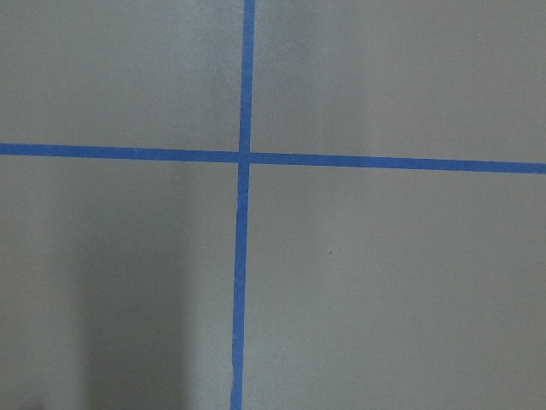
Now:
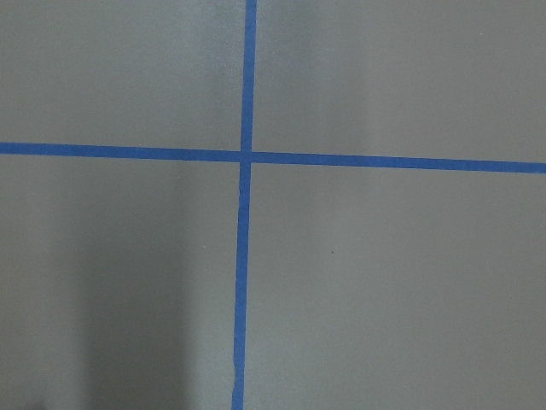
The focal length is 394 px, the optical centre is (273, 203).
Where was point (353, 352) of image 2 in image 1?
[352, 352]
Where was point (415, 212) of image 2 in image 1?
[413, 212]
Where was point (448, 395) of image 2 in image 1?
[446, 395]
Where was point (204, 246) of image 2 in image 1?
[202, 247]
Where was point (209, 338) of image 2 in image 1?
[207, 339]
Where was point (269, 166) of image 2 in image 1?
[267, 167]
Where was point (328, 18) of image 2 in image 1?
[326, 18]
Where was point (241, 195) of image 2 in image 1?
[240, 195]
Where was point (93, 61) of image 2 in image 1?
[92, 62]
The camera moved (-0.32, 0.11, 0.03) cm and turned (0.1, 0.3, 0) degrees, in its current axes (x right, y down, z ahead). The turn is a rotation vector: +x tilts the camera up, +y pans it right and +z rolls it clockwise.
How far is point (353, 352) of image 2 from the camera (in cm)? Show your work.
In image 1: (352, 352)
Lens distortion: small
Without the rotation = (352, 352) rotated by (-0.1, -0.3, 0) degrees = (350, 353)
Parallax in x = 350 - 353 = -3 px, too small to triangulate
Depth by eye: about 35.6 cm
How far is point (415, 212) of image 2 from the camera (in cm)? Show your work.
In image 1: (413, 212)
Lens distortion: small
Without the rotation = (413, 212) rotated by (-0.1, -0.3, 0) degrees = (411, 213)
Parallax in x = 411 - 415 = -4 px, too small to triangulate
Depth by eye: about 36.5 cm
